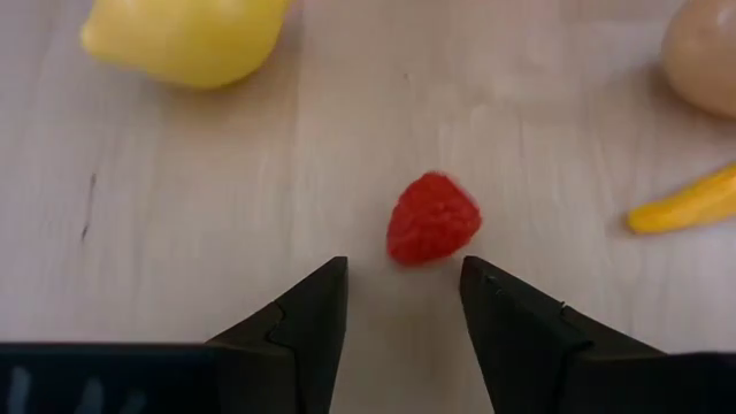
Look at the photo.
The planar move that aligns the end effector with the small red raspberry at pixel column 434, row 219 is 0.3 inches right and 0.8 inches up.
